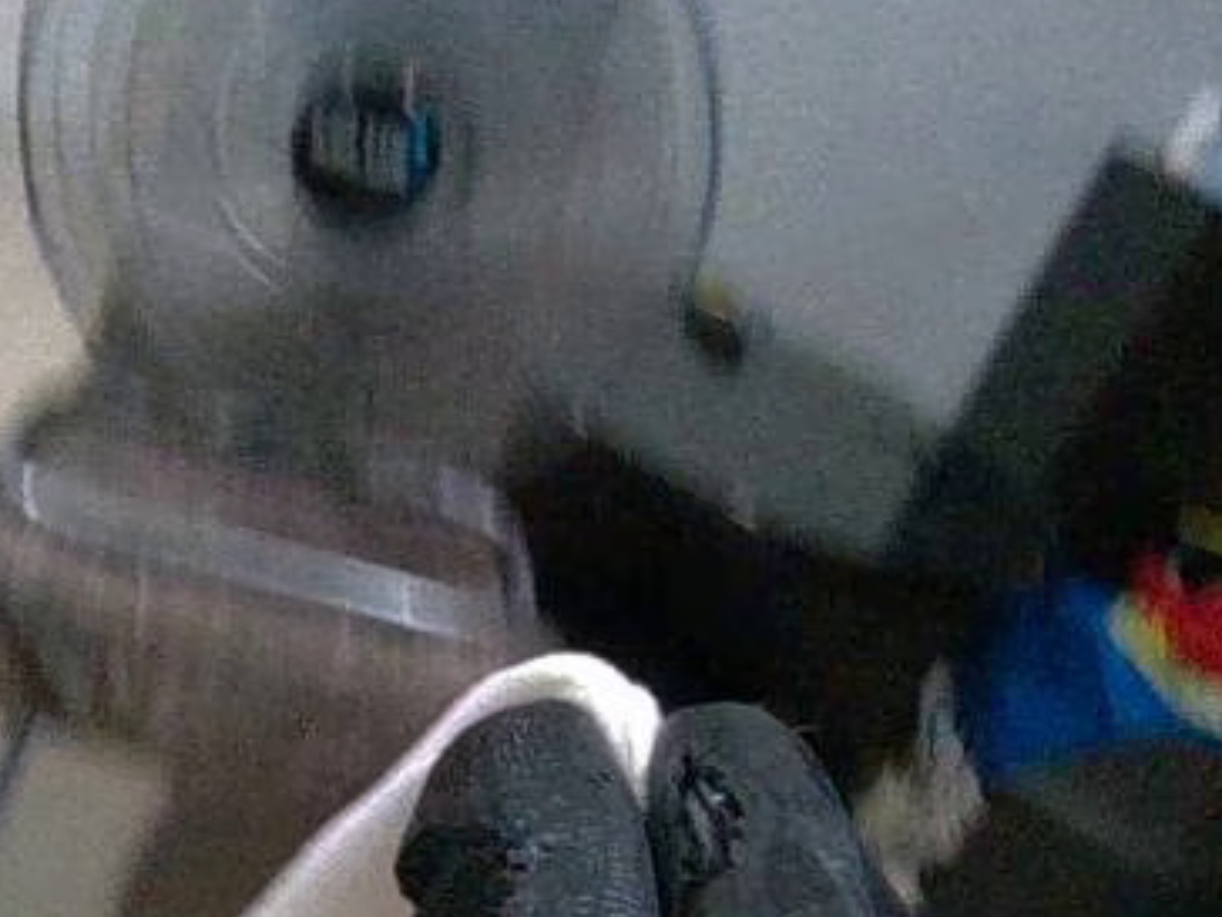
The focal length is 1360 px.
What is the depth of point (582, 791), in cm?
7.9
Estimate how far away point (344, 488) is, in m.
1.189
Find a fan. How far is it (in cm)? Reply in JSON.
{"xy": [367, 112], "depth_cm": 90.3}
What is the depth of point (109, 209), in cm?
95.4
